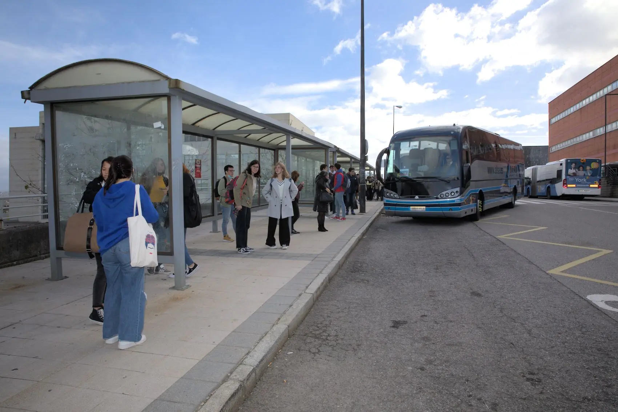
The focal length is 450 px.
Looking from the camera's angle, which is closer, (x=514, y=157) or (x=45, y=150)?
(x=45, y=150)

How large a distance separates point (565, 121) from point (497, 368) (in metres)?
75.9

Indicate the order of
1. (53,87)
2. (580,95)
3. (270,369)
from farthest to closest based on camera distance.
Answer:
(580,95)
(53,87)
(270,369)

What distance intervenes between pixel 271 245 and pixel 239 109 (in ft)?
9.50

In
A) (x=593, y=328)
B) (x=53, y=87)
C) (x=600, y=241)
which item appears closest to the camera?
(x=593, y=328)

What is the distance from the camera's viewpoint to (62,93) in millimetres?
5555

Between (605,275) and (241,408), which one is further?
(605,275)

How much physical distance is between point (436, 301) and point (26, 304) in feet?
15.3

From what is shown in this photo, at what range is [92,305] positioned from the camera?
4.39 m

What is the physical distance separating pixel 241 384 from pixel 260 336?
89 centimetres

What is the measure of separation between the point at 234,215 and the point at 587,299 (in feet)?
19.2

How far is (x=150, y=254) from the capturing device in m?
3.59

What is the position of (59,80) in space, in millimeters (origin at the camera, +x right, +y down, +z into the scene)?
(-3146, -1576, 5602)

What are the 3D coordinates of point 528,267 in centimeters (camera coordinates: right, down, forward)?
(351, 99, 711)

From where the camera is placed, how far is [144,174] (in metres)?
5.87

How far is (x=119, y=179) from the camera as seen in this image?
3.60m

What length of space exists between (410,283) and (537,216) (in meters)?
11.8

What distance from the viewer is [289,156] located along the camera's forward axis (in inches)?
408

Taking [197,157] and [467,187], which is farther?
[467,187]

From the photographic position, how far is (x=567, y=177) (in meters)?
29.0

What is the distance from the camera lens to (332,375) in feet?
11.1

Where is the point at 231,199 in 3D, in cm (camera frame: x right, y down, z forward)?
(-145, -12, 826)

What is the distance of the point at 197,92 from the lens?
18.1 ft
